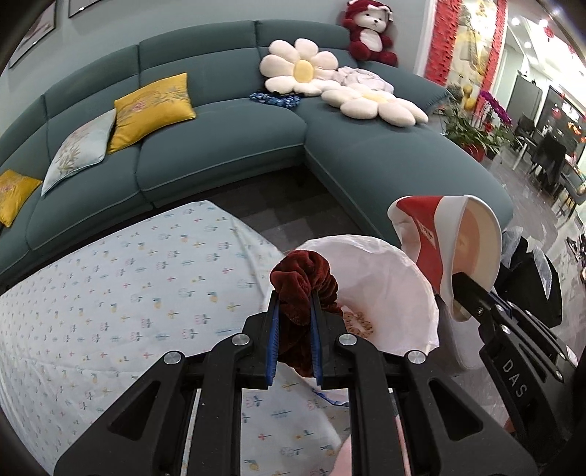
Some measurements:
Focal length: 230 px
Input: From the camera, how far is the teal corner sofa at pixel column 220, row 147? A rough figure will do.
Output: approximately 749 mm
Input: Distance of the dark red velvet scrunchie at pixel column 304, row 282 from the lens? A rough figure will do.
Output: approximately 115 mm
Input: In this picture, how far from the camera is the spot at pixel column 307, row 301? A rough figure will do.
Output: approximately 110 mm
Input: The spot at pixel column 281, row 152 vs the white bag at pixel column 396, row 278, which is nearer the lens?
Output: the white bag at pixel column 396, row 278
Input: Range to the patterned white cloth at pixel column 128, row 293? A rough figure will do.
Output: approximately 306 mm
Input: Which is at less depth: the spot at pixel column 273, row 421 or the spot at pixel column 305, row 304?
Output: the spot at pixel column 305, row 304
